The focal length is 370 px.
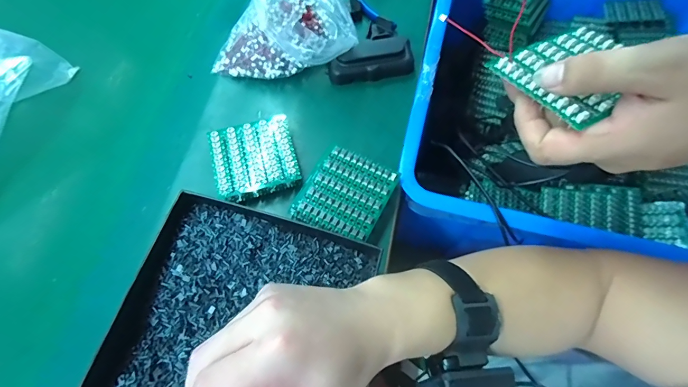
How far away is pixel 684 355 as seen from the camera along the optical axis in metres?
0.23

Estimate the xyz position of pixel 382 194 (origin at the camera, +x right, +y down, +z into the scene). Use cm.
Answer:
(4.0, 0.1, 38.9)

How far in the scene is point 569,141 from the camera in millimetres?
226

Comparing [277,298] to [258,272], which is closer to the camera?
[277,298]

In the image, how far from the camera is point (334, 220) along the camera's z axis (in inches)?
14.89

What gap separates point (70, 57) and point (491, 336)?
0.98 meters

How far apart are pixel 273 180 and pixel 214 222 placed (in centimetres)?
8.8

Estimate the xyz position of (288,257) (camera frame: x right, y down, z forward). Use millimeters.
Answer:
(-47, 54, 318)

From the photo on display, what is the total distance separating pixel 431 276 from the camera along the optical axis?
0.28m

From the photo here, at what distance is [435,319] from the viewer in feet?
0.82

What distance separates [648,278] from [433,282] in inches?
6.26

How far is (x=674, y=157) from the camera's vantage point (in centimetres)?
20.7

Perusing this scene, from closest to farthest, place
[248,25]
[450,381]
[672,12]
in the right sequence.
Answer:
[450,381] → [248,25] → [672,12]

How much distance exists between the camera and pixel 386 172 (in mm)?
398

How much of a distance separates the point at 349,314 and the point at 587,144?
17.4 cm

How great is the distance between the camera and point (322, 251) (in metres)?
0.32

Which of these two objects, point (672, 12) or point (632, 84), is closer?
point (632, 84)

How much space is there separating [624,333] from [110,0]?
112.8 centimetres

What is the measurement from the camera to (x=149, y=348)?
30.5 centimetres

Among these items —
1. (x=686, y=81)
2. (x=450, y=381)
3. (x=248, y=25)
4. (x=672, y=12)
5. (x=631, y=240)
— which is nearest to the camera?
(x=686, y=81)

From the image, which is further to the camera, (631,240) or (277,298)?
(631,240)

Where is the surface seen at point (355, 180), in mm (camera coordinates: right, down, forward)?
(13, -14, 396)

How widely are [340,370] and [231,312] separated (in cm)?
14.9
